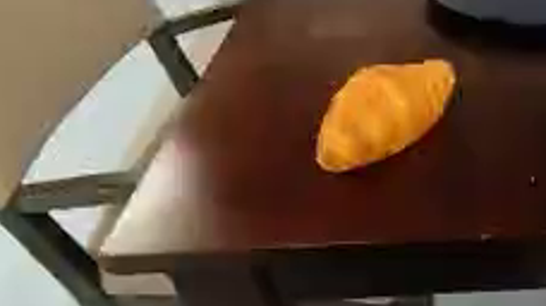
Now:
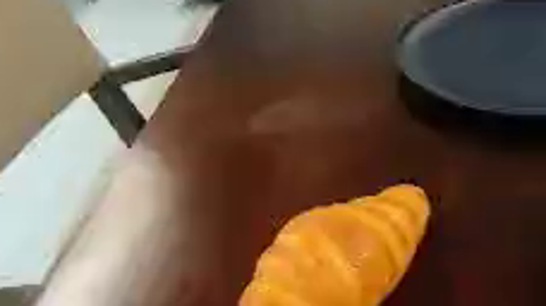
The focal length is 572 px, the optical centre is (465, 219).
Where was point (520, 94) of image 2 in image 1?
[526, 14]
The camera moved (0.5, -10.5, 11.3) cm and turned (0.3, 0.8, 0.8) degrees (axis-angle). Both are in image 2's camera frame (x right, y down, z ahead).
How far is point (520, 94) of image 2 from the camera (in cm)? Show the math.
Same point in image 1: (526, 14)
Lens distortion: small
With the camera's turn undone = (526, 14) rotated by (-0.3, -0.8, -0.8) degrees = (515, 17)
Shift in y = 17 - 94 = -77 px
Pixels from centre = 17 - 219 = -202 px
Depth = (focal length × move down - pixels from centre × move ahead) / shift = (572 × (-10.5) - (-202) × 11.3) / (-77) = (-6006 - (-2282.6)) / (-77) = -3723.4 / (-77) = 48.4 cm
